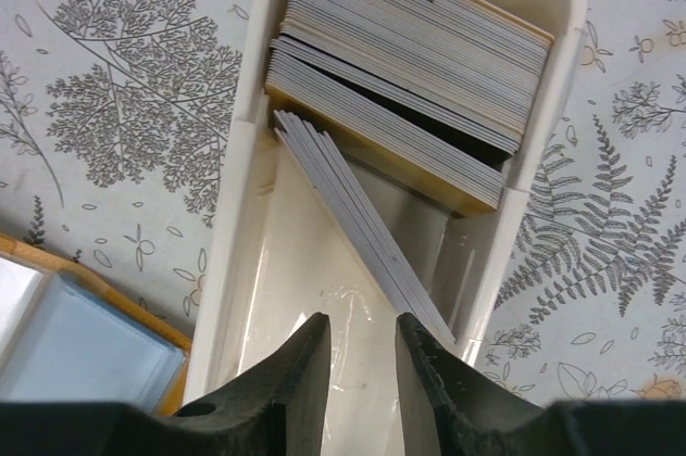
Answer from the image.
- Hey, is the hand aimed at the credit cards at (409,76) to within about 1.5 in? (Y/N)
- N
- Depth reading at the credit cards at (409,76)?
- 5.8 in
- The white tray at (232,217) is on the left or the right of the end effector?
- Left
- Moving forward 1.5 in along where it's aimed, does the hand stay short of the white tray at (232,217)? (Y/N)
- N
